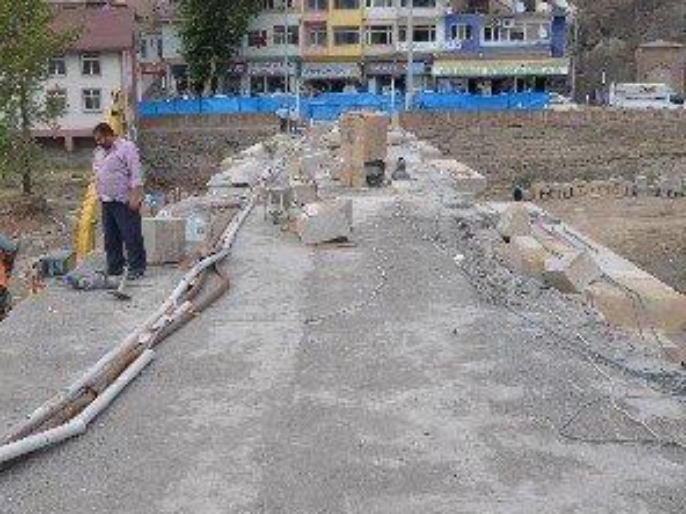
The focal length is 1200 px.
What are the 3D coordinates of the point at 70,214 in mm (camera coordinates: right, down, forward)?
(-8516, -1353, 37214)

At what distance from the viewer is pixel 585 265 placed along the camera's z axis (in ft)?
39.1

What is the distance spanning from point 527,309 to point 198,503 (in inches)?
207

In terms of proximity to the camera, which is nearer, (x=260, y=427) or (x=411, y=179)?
(x=260, y=427)

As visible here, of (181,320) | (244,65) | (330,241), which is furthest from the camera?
(244,65)

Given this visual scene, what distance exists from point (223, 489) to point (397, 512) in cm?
91

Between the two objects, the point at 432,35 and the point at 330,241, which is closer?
the point at 330,241

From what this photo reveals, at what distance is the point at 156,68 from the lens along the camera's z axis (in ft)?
186

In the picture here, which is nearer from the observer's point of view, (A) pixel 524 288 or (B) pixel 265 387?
(B) pixel 265 387

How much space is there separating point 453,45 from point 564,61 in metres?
5.69

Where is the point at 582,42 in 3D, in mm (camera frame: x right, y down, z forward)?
(12325, -11022, 64683)

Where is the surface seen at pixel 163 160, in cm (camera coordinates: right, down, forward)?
(-718, -383, 4794)

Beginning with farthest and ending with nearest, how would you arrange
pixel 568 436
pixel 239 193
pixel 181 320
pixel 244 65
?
pixel 244 65 > pixel 239 193 > pixel 181 320 > pixel 568 436

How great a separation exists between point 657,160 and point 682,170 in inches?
42.3

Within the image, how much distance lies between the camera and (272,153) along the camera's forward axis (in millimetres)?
28975

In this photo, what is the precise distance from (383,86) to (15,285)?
3784cm

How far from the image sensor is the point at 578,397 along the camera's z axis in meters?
7.66

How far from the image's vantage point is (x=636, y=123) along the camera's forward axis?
50.0 m

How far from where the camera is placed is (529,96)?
5263cm

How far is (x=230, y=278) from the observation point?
12.1m

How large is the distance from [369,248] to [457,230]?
5.49 ft

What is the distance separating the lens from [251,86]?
5963cm

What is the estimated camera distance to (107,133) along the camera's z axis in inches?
445
